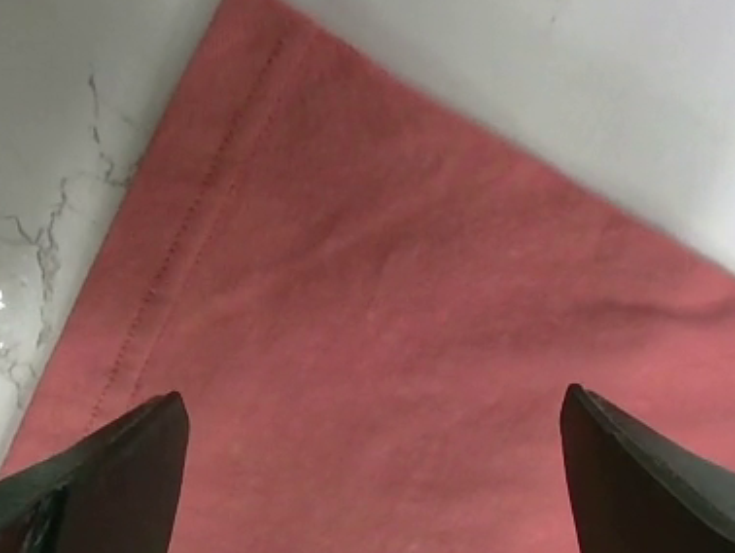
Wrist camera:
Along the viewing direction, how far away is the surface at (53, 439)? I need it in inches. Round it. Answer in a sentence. The range from the camera to the surface at (53, 439) is 7 inches.
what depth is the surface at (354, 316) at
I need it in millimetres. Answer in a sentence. Looking through the camera, the surface at (354, 316) is about 185 millimetres away.
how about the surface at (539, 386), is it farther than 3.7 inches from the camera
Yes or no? yes
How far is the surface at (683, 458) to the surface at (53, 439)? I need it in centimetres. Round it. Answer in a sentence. Measured point to point, the surface at (683, 458) and the surface at (53, 439) are 14 centimetres apart.
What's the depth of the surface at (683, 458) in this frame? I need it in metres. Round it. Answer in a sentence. In camera coordinates, the surface at (683, 458) has a depth of 0.10 metres.
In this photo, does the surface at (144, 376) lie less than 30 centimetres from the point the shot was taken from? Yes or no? yes
